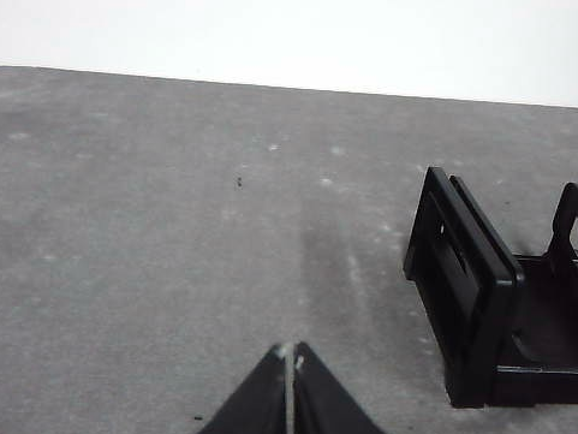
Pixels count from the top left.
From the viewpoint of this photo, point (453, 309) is 30 cm away.
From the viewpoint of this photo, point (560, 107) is 74 cm away.
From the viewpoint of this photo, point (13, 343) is 29 cm away.
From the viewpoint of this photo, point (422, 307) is 34 cm away.
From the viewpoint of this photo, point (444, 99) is 73 cm away.
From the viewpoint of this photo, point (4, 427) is 24 cm away.
